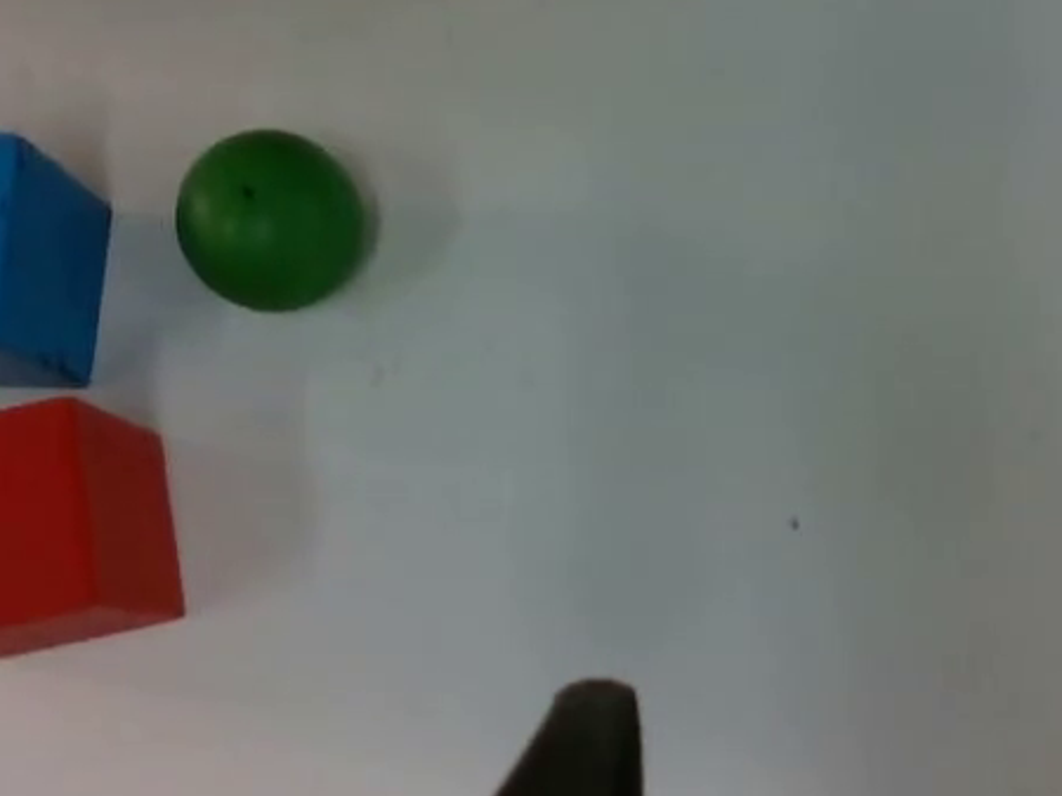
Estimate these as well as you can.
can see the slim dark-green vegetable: Nope.
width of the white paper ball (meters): No white paper ball in view.
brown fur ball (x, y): Not in the image.
